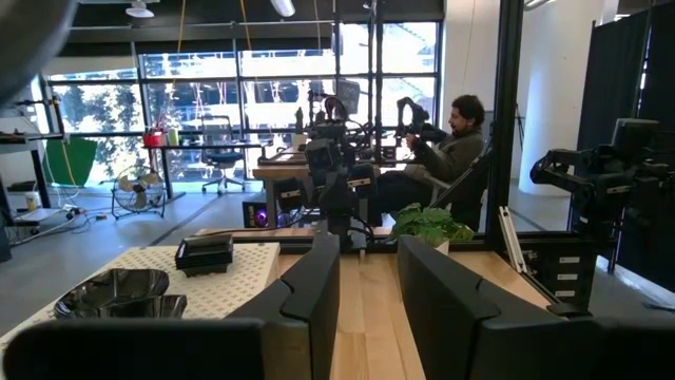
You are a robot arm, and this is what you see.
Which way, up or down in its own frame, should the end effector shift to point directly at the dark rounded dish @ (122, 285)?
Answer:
down
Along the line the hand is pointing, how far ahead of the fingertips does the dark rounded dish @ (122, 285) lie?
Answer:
19 centimetres
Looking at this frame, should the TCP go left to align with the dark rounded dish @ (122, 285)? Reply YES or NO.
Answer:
YES
